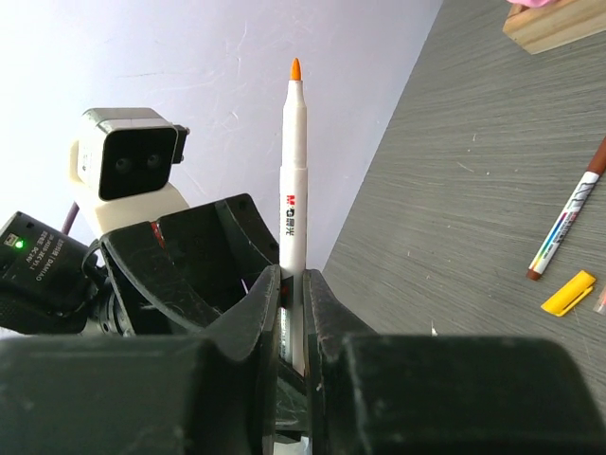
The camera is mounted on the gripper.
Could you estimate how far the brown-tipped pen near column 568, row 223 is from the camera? Approx. 31 cm.
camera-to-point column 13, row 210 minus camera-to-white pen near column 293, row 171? Approx. 47 cm.
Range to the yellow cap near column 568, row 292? Approx. 28 cm.
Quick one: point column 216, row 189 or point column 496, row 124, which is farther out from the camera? Point column 216, row 189.
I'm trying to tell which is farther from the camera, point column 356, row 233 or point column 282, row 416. Point column 356, row 233.
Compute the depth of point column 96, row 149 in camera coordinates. Approx. 18 cm.
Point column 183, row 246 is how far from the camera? Approx. 20 cm.
